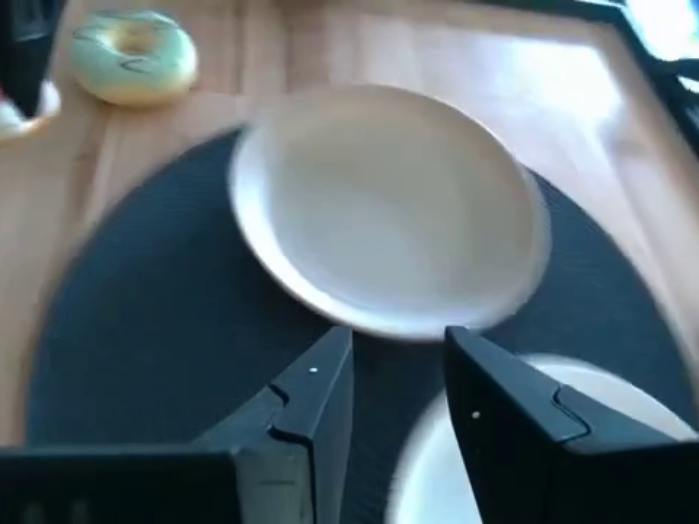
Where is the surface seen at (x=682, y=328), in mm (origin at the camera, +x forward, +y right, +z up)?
(321, 232, -46)

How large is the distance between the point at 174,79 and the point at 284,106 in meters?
0.087

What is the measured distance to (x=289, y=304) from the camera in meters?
0.275

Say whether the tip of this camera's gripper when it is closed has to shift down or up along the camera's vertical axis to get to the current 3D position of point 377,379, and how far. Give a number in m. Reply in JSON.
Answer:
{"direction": "down", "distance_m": 0.046}

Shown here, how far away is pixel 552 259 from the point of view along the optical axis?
1.076ft

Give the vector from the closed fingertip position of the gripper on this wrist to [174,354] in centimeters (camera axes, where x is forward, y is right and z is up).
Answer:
(14.0, -10.5, -2.9)

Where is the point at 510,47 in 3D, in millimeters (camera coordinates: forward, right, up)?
(470, 162, 215)

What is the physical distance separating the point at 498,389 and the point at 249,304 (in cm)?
21.3

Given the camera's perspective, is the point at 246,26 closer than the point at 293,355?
No

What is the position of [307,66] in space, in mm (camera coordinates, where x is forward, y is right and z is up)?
(395, -34, 163)

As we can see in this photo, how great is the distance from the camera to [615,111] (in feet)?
1.456

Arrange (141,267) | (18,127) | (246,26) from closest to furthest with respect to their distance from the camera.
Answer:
(18,127) → (141,267) → (246,26)

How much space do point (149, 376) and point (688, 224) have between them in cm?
41.3

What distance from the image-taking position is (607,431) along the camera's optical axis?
59mm

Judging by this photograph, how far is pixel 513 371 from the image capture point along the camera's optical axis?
0.260 feet

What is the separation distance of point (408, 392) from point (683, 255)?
0.851 feet

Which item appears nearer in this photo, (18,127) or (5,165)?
(18,127)

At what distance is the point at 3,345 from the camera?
0.238 meters

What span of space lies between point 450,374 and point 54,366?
21.9 centimetres

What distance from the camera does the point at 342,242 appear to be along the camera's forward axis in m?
0.300

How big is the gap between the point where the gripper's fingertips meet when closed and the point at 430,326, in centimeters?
15.1

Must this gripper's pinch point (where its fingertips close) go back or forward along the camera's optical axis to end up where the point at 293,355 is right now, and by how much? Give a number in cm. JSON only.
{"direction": "forward", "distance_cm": 15.0}

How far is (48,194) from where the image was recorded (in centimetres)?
28.7

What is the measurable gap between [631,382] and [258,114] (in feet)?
1.025

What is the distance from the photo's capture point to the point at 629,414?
10.24 inches

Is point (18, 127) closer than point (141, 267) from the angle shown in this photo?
Yes

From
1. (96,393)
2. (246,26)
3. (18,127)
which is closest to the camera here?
(18,127)
